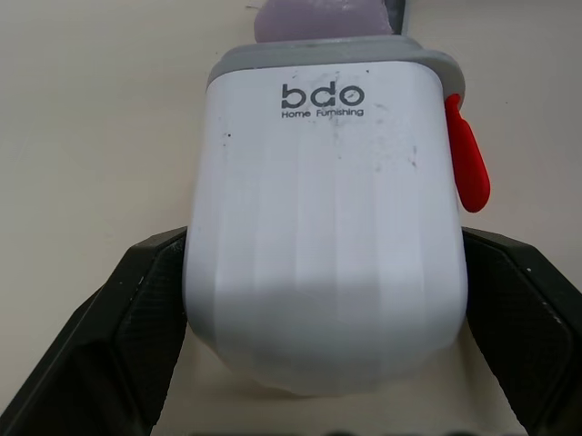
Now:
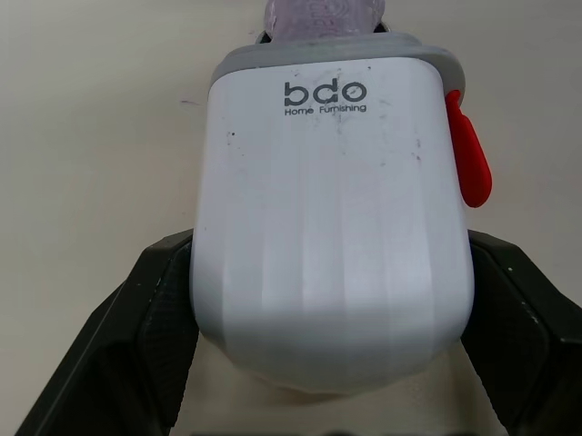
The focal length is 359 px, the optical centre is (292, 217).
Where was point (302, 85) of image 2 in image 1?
moved
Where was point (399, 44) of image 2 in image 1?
moved
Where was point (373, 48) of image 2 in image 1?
moved
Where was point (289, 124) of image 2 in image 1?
moved
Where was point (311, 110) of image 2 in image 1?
moved
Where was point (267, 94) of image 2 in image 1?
moved
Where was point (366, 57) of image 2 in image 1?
moved
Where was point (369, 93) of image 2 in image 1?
moved
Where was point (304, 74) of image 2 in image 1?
moved
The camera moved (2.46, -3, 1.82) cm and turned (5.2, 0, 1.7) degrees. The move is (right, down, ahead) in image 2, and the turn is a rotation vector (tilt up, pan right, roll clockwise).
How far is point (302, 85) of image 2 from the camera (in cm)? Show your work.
Same point in image 1: it moved, so can't triangulate
Depth ≈ 8.3 cm
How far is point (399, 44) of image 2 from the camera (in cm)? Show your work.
Same point in image 1: it moved, so can't triangulate
Depth ≈ 8.6 cm
